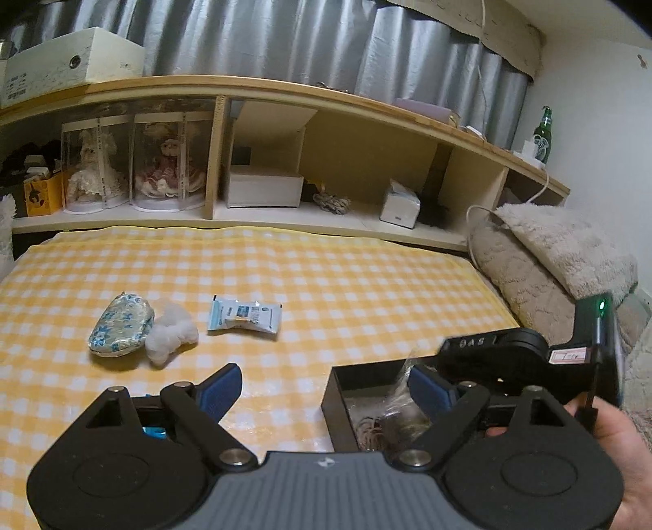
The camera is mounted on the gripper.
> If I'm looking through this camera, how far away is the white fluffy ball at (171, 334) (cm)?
31.7 cm
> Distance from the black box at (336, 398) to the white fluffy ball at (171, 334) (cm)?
19.8 cm
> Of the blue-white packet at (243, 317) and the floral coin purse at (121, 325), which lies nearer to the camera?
The floral coin purse
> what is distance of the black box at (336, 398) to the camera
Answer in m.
0.282 m
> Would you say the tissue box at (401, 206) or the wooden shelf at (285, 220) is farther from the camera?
The tissue box
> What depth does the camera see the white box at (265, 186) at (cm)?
63.9 cm
